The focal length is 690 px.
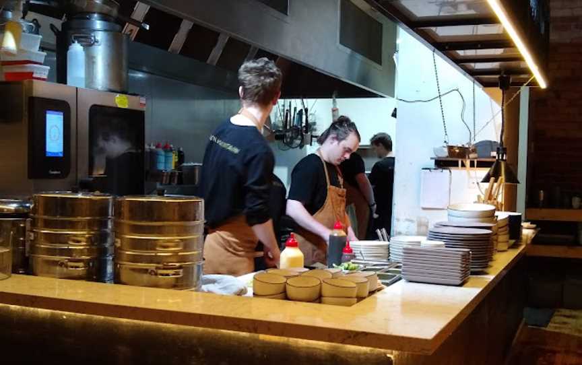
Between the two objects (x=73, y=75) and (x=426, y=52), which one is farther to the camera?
(x=426, y=52)

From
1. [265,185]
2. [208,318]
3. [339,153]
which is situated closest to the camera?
[208,318]

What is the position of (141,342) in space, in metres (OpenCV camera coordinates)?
(-0.45, 0.48, 2.07)

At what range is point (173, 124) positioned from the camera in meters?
5.58

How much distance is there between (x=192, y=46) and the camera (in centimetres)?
557

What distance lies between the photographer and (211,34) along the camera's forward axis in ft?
18.6

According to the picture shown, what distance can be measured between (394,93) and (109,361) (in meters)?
5.67

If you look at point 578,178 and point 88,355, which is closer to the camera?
point 88,355

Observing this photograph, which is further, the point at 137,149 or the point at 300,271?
the point at 137,149

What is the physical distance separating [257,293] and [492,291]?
2.30 m

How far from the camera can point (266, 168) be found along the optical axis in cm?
296

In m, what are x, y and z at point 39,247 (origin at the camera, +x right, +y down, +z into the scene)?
(-0.81, 0.21, 2.21)

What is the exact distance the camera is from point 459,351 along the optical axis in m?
2.90

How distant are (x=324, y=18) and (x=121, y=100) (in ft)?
5.96

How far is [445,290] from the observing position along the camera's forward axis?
7.75 feet

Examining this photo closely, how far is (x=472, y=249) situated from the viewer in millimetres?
2975

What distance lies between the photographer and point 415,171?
5996 millimetres

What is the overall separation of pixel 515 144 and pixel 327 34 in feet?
8.33

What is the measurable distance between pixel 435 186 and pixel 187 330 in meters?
4.14

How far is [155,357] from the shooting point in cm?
206

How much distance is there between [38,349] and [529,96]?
6.22 m

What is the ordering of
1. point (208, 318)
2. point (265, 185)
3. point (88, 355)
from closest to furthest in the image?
point (208, 318) → point (88, 355) → point (265, 185)

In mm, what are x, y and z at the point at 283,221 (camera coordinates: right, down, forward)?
(-56, 308, 5484)
